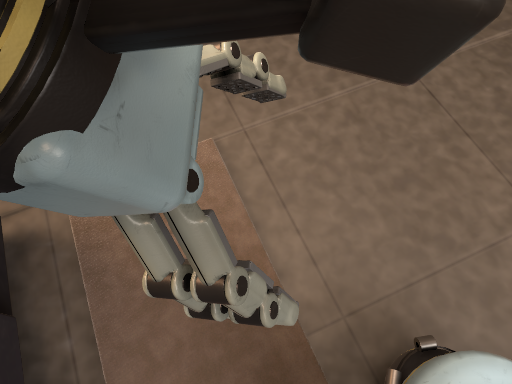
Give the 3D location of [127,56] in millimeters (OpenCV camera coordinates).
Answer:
(-33, -35, 93)

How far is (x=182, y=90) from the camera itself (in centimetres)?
11.2

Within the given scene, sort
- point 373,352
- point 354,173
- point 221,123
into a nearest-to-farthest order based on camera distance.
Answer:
point 373,352 → point 354,173 → point 221,123

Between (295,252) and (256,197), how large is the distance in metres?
0.19

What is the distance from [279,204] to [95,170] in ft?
2.99

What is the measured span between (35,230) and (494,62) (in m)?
1.51

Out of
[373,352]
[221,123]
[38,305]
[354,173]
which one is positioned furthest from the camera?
[221,123]

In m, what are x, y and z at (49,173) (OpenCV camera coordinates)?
(-0.044, -0.004, 0.078)

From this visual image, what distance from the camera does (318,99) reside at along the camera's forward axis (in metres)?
1.16

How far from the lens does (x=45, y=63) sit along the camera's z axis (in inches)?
2.81

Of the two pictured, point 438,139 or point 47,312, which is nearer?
point 47,312

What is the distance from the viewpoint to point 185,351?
806 mm

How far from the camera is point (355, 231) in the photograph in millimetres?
950

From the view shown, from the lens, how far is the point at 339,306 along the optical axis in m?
0.86

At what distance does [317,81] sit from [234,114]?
30.0cm

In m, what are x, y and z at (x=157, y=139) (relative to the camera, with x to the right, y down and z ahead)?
(-0.027, -0.015, 0.101)

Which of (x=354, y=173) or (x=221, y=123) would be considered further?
(x=221, y=123)

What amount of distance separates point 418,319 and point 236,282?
2.793 ft

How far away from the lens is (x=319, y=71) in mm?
1213

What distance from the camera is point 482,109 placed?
3.703ft

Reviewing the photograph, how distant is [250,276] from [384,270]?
0.84m

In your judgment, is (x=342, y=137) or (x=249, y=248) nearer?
(x=249, y=248)

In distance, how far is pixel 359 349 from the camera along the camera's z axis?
0.82 metres
